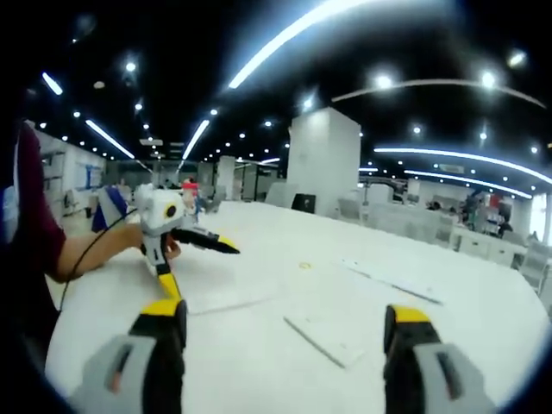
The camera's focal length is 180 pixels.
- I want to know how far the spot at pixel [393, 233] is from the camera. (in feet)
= 3.2
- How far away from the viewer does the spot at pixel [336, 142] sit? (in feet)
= 9.1
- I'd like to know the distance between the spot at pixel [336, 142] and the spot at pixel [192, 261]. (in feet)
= 9.8
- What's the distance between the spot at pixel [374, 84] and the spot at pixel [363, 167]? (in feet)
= 10.9
